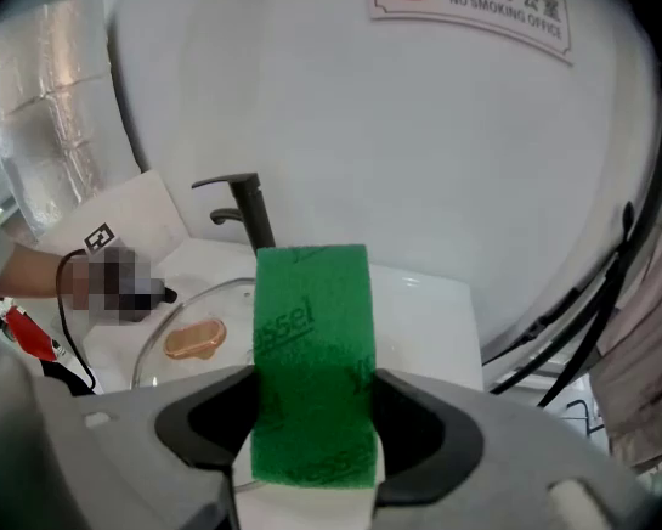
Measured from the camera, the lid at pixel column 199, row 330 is 0.15 metres away.
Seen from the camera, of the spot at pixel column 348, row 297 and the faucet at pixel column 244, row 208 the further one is the faucet at pixel column 244, row 208.
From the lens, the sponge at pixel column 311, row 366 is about 0.09 metres away.
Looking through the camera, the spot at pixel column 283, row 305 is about 0.10 metres away.
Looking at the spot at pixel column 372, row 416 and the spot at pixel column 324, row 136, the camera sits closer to the spot at pixel column 372, row 416.
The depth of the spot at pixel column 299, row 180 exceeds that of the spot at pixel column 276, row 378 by 0.19 metres.
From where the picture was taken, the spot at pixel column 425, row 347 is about 0.21 metres away.
